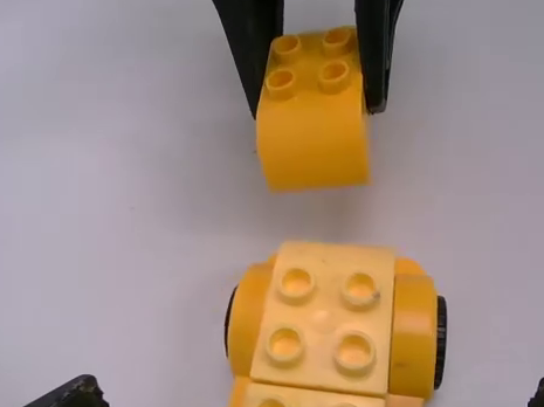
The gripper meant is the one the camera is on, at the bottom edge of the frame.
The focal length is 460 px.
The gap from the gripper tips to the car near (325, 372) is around 11 millimetres.
